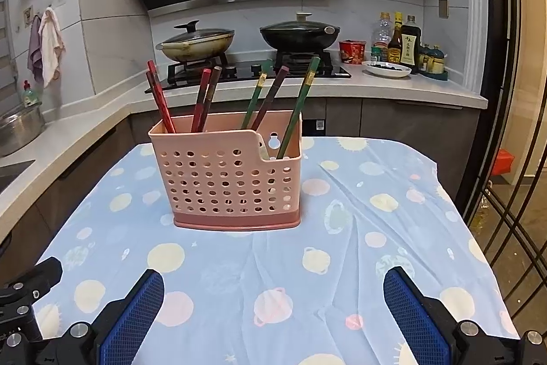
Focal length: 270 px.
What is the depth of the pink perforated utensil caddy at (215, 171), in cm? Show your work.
Actual span ≈ 17.8 cm
Opposite edges: (160, 171), (300, 171)
Apparent span = 300 − 160 = 140 px
Depth = focal length × actual span / apparent span = 270 × 17.8 / 140 = 34.3 cm
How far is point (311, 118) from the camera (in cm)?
85.5
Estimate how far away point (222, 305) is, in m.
0.27
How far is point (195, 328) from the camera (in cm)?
25.1
